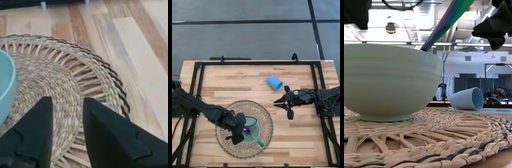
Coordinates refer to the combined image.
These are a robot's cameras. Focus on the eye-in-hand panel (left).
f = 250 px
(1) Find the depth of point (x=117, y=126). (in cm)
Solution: 8.1
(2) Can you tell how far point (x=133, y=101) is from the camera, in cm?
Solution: 36.0
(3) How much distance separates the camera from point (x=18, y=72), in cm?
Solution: 40.6
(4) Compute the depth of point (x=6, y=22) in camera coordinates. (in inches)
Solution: 21.3
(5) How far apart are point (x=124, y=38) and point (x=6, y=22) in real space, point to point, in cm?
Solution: 26.4
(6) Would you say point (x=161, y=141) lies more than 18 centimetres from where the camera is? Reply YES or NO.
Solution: NO.
